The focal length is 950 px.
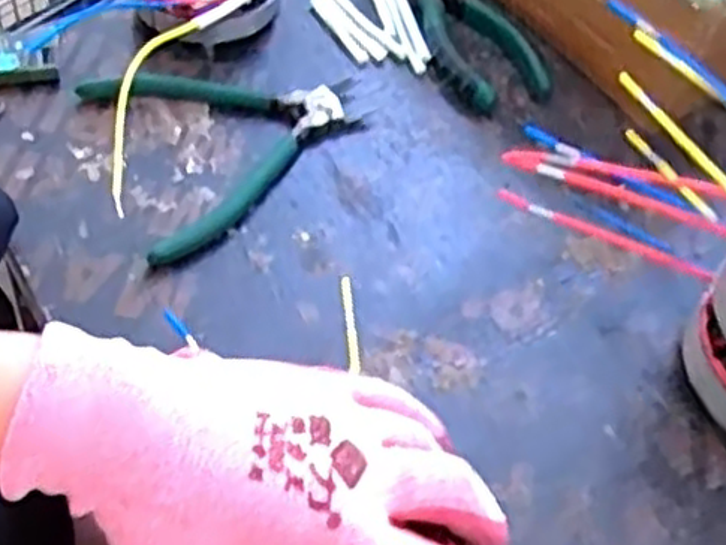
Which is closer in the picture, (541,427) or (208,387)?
(208,387)

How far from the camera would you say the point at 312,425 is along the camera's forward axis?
12.56 inches

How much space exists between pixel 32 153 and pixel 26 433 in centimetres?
23.3

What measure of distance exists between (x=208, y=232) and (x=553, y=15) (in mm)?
230

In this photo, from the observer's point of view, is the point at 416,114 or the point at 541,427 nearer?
the point at 541,427

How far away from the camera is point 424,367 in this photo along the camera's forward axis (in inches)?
17.15

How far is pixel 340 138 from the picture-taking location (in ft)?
1.64

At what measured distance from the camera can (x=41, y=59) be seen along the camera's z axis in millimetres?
487

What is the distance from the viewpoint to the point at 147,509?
0.939 ft

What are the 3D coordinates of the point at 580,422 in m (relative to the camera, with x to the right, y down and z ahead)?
(0.087, 0.060, 0.435)

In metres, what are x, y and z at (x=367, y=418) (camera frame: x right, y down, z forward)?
(0.000, 0.048, 0.338)

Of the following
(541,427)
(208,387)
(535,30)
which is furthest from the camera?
(535,30)

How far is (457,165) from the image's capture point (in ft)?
1.65

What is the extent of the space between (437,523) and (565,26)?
29.7 cm

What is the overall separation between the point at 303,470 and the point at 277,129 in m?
0.23

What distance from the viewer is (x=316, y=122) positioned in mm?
493

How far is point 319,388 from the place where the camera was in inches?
13.26

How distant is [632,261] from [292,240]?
0.16m

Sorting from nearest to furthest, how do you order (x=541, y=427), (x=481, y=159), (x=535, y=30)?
(x=541, y=427), (x=481, y=159), (x=535, y=30)

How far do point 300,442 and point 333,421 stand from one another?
19 mm

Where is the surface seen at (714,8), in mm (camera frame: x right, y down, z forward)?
(160, -124, 463)

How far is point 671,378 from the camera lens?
0.45m

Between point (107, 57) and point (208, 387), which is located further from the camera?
point (107, 57)
